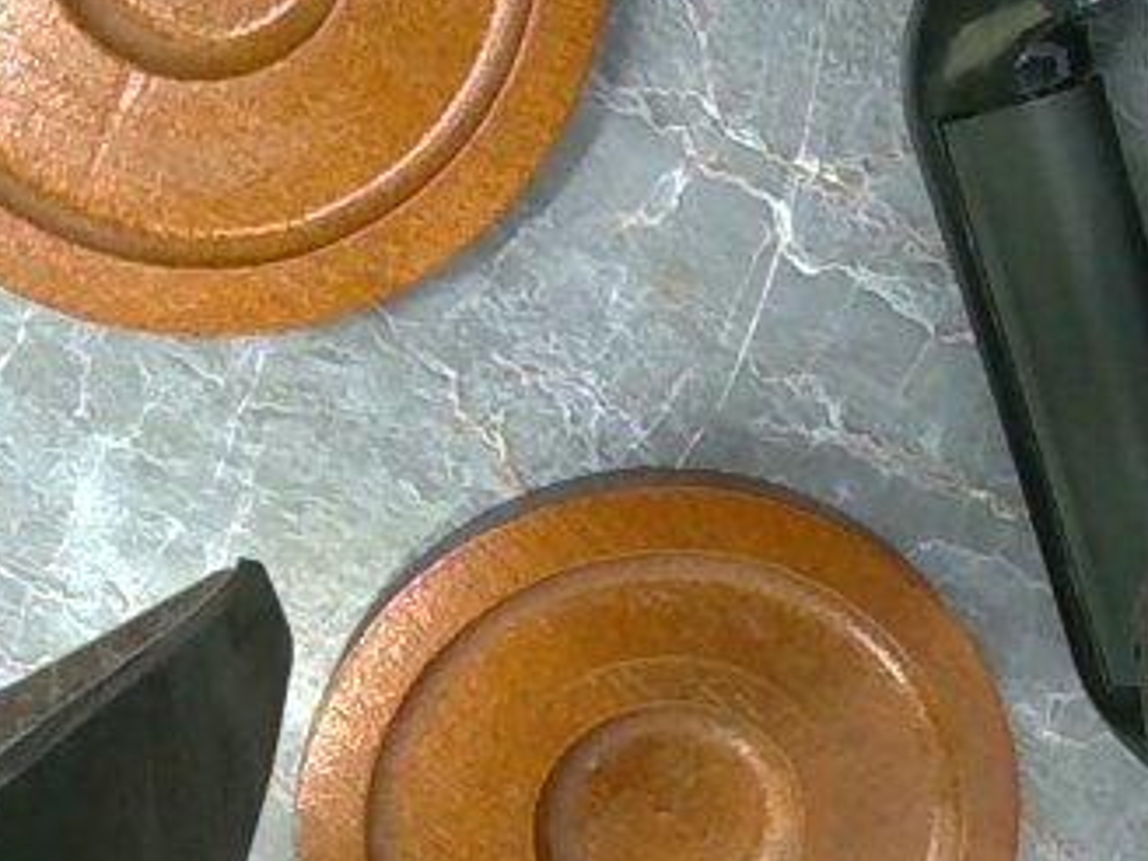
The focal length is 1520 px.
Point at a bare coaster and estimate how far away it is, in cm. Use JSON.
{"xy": [659, 810], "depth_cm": 23.2}
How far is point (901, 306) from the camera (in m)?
0.226
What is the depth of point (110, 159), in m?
0.202
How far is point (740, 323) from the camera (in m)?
0.224
